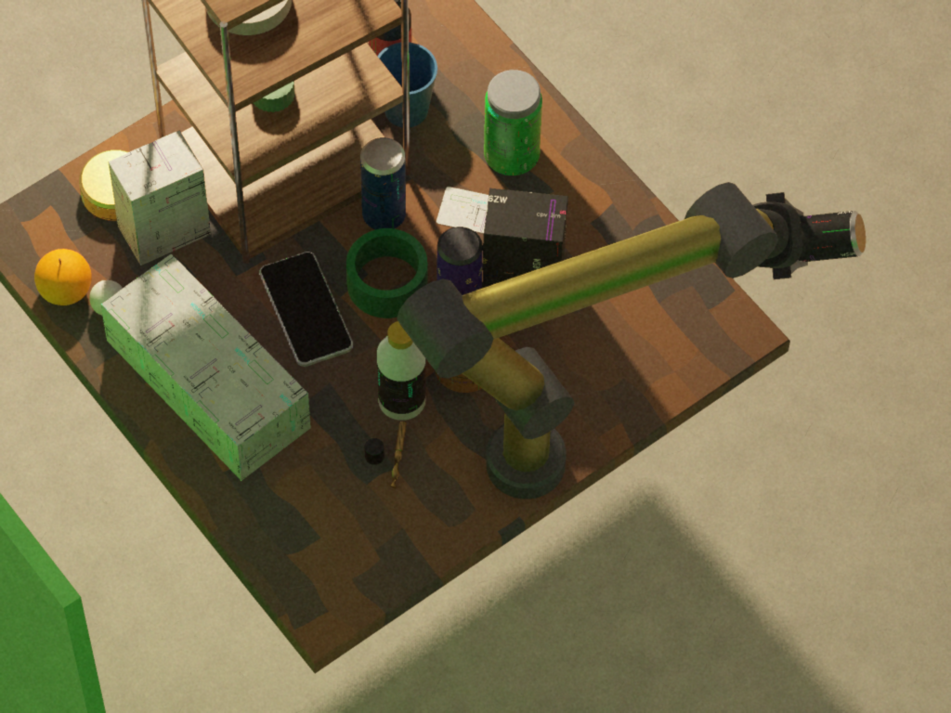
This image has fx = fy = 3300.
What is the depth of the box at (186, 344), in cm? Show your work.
True span ≈ 26.4 cm
Edge pixels: (128, 284), (284, 446)
Apparent span = √((284 - 128)² + (446 - 284)²) = 225 px
Depth = focal length × true span / apparent span = 3300 × 26.4 / 225 = 387.2 cm
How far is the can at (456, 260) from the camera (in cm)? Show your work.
True span ≈ 5.1 cm
Edge pixels: (437, 260), (481, 260)
Apparent span = 481 - 437 = 44 px
Depth = focal length × true span / apparent span = 3300 × 5.1 / 44 = 382.5 cm
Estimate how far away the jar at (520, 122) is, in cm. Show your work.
True span ≈ 6.7 cm
Edge pixels: (485, 121), (541, 123)
Apparent span = √((541 - 485)² + (123 - 121)²) = 56 px
Depth = focal length × true span / apparent span = 3300 × 6.7 / 56 = 394.8 cm
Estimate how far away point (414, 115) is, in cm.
404.6
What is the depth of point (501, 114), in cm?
392.9
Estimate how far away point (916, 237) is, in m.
5.009
